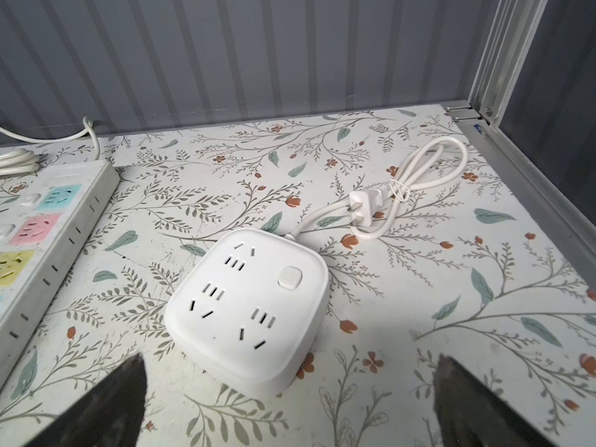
Depth estimate for point <332, 353>, please.
=> The depth of point <332, 353> is 20.2 cm.
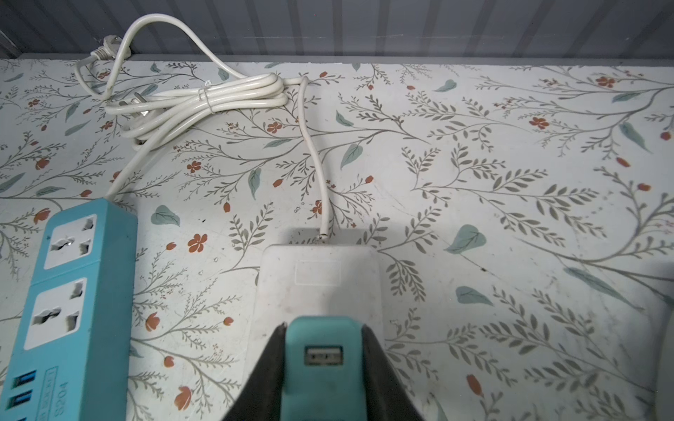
Depth estimate for point <240, 290>, please.
=> The depth of point <240, 290> is 18.0 cm.
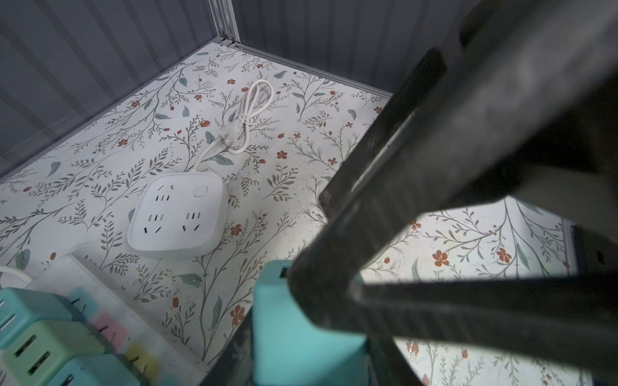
Depth estimate for point <407, 255>, please.
=> The depth of point <407, 255> is 26.0 cm.
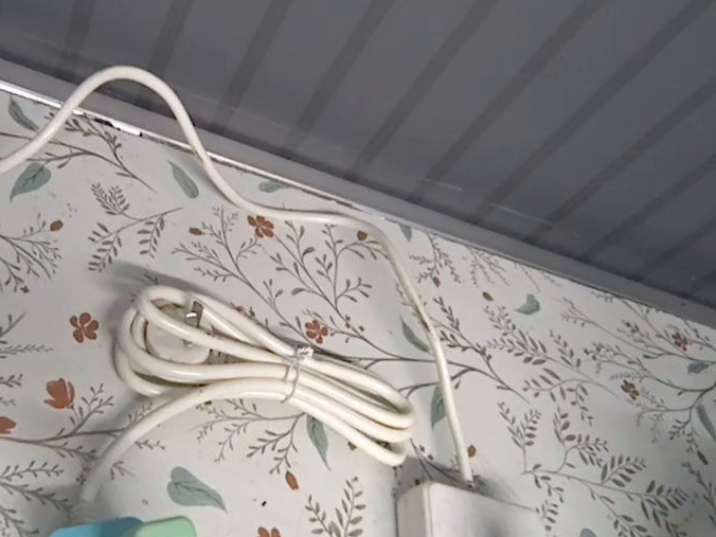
Depth estimate for point <251, 487>, please.
=> The depth of point <251, 487> is 36.8 cm.
